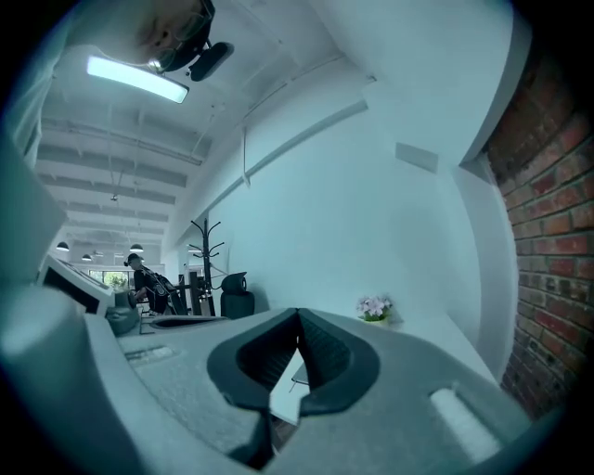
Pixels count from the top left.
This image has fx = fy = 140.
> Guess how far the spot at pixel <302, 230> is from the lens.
About 102.3 cm.
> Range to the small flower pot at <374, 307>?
About 54.8 cm.
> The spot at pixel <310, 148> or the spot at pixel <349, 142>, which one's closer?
The spot at pixel <349, 142>.
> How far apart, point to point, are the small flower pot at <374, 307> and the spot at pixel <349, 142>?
About 105.5 cm.
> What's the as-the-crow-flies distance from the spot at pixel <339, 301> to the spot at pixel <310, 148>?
About 118.4 cm.
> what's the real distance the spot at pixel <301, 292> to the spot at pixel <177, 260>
About 488.1 cm.
